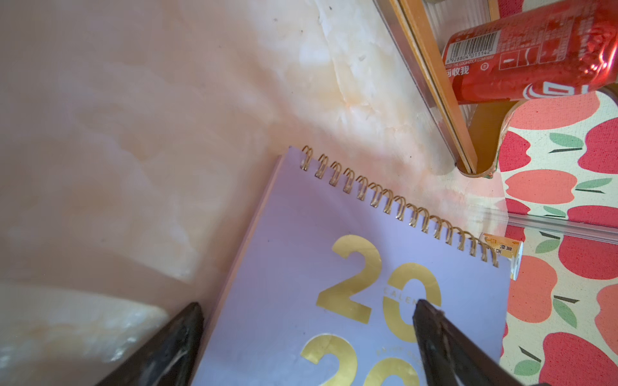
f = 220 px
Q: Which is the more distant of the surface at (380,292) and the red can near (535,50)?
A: red can near (535,50)
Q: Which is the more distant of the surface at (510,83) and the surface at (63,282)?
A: surface at (510,83)
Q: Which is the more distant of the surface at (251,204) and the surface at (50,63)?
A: surface at (251,204)
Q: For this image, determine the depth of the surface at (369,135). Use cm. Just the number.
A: 16.5
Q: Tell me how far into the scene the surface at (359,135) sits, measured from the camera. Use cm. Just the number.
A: 15.7
